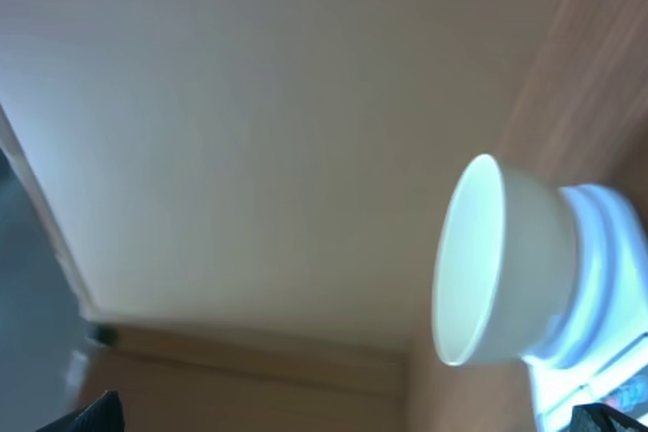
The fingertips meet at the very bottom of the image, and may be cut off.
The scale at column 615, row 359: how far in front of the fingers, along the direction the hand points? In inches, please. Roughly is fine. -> 7
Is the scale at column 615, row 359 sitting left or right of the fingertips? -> right
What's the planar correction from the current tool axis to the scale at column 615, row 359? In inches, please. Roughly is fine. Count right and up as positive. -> 6, -4
